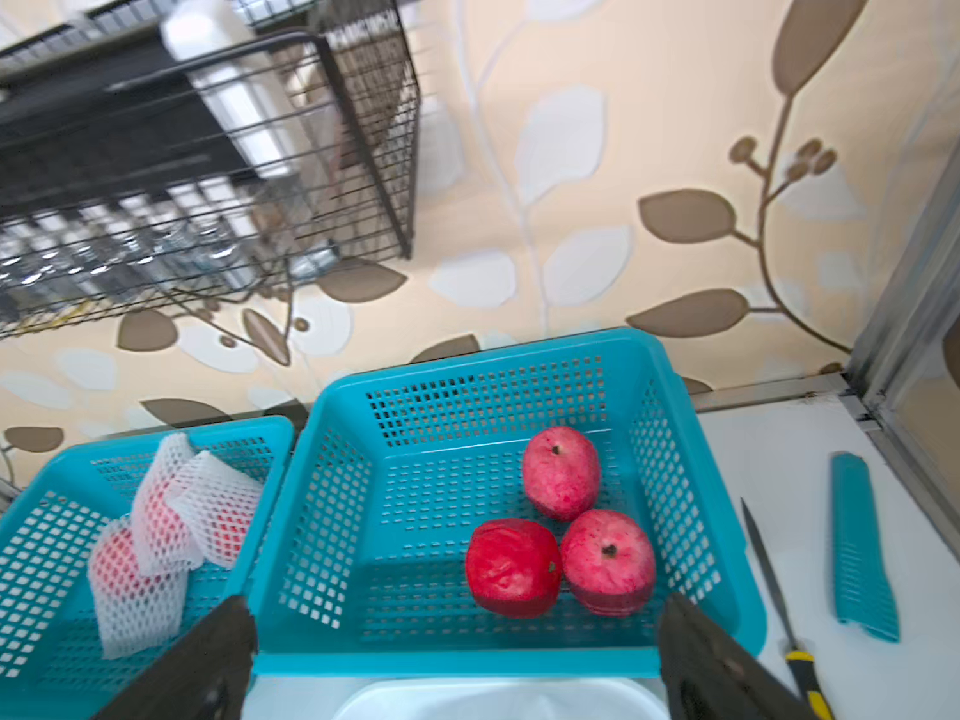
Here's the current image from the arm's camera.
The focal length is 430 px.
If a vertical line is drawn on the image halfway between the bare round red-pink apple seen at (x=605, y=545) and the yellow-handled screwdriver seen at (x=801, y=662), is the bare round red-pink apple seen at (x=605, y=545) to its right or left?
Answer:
Left.
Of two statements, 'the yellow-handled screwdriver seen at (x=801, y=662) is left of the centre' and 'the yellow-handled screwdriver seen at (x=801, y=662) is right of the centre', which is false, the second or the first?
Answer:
The first.
